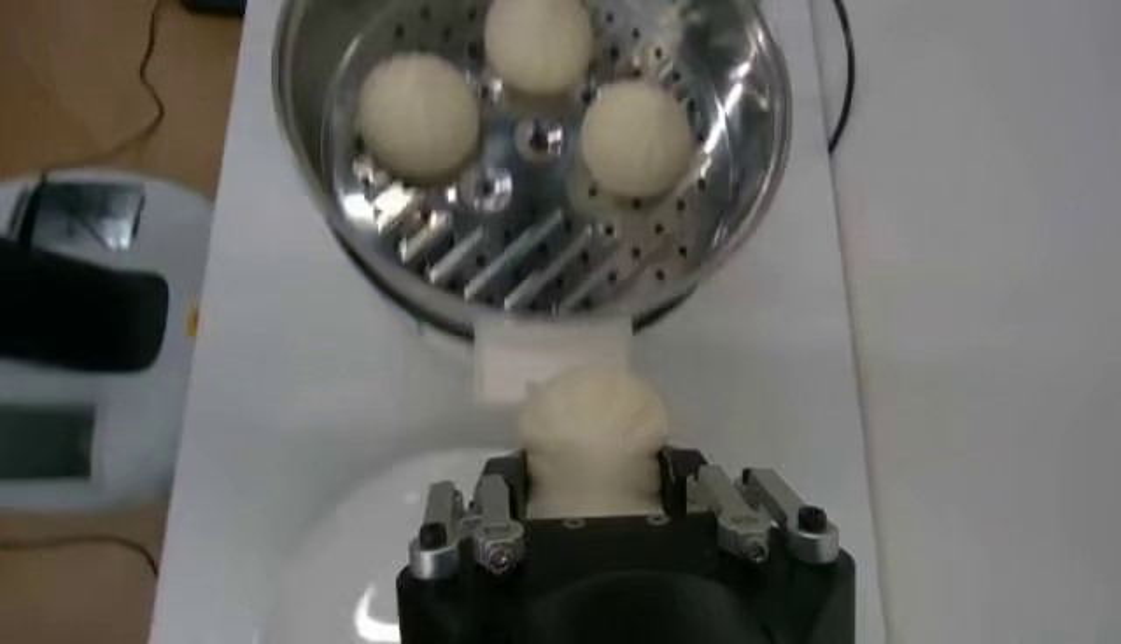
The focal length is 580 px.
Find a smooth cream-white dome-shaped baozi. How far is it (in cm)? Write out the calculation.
Pixel: (417, 104)
Edges: (373, 153), (463, 78)
Size in the image = sqrt((463 - 373)^2 + (153 - 78)^2) = 117 px
Actual size: about 7.3 cm
Distance = focal length * actual size / size in the image = 580 * 7.3 / 117 = 36.2 cm
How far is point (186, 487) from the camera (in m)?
0.445
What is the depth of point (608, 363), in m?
0.318
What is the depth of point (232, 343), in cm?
47.7
